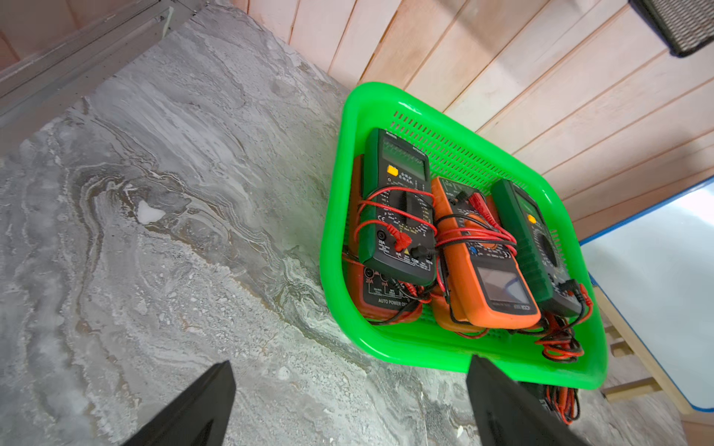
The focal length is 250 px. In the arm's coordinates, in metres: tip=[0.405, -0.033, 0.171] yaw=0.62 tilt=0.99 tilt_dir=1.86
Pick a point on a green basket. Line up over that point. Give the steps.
Green basket: pixel (465, 158)
Spot straight below the gripper: (271, 361)
Offset right in the image ≈ 0.212 m
Offset up in the image ≈ 0.230 m
Image right, in the arm's axes = (cos(yaw), sin(yaw)) = (cos(0.62), sin(0.62)) = (0.814, 0.581)
Image up, in the arm's axes = (-sin(yaw), cos(yaw)) = (-0.581, 0.814)
Move = offset right * image right + offset up * image up = 0.212 * (0.814, 0.581) + 0.230 * (-0.581, 0.814) = (0.039, 0.310) m
Target = tip + move = (0.405, -0.033) + (0.039, 0.310) = (0.444, 0.277) m
Distance to move = sqrt(0.039^2 + 0.310^2) = 0.312 m
Lined up before moving (within 0.02 m)? 0.312 >= 0.02, so no
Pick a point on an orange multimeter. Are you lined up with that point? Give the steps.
Orange multimeter: pixel (492, 291)
Spot straight below the gripper: (271, 361)
Offset right in the image ≈ 0.172 m
Offset up in the image ≈ 0.054 m
Image right, in the arm's axes = (cos(yaw), sin(yaw)) = (cos(0.62), sin(0.62)) = (0.814, 0.581)
Image up, in the arm's axes = (-sin(yaw), cos(yaw)) = (-0.581, 0.814)
Move = offset right * image right + offset up * image up = 0.172 * (0.814, 0.581) + 0.054 * (-0.581, 0.814) = (0.109, 0.144) m
Target = tip + move = (0.405, -0.033) + (0.109, 0.144) = (0.514, 0.111) m
Distance to move = sqrt(0.109^2 + 0.144^2) = 0.181 m
Lined up (within 0.02 m)? 0.181 >= 0.02, so no
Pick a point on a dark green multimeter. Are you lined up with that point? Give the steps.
Dark green multimeter: pixel (544, 270)
Spot straight below the gripper: (271, 361)
Offset right in the image ≈ 0.264 m
Offset up in the image ≈ 0.083 m
Image right, in the arm's axes = (cos(yaw), sin(yaw)) = (cos(0.62), sin(0.62)) = (0.814, 0.581)
Image up, in the arm's axes = (-sin(yaw), cos(yaw)) = (-0.581, 0.814)
Move = offset right * image right + offset up * image up = 0.264 * (0.814, 0.581) + 0.083 * (-0.581, 0.814) = (0.167, 0.221) m
Target = tip + move = (0.405, -0.033) + (0.167, 0.221) = (0.572, 0.188) m
Distance to move = sqrt(0.167^2 + 0.221^2) = 0.277 m
Lined up (within 0.02 m)? 0.277 >= 0.02, so no
